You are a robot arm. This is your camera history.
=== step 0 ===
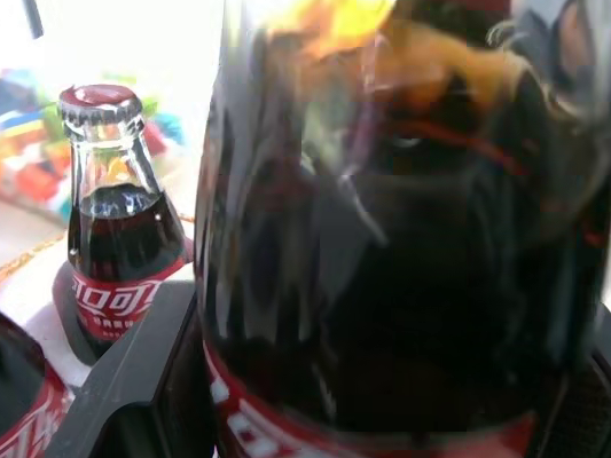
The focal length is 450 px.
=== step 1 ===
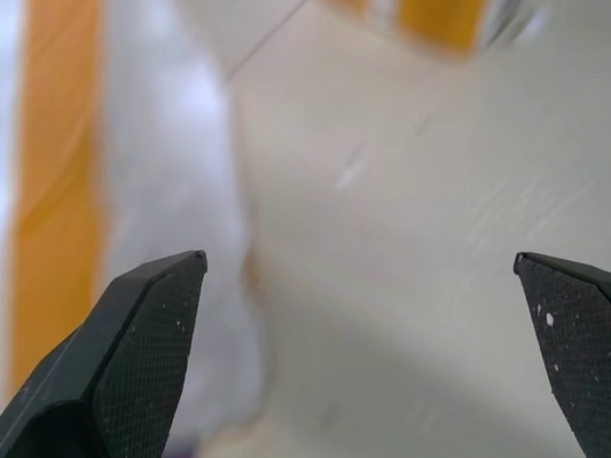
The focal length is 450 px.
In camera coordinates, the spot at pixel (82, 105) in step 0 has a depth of seventeen centimetres.
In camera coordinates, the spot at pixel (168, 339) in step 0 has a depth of six centimetres.
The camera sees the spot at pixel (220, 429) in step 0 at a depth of seven centimetres.
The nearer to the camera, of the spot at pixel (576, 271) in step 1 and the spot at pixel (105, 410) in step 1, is the spot at pixel (105, 410) in step 1.
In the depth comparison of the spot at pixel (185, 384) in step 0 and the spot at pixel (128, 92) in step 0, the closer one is the spot at pixel (185, 384) in step 0.
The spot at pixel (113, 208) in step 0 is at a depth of nineteen centimetres.
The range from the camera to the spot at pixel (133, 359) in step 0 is six centimetres.
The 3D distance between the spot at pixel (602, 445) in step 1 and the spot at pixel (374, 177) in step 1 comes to twenty-seven centimetres.
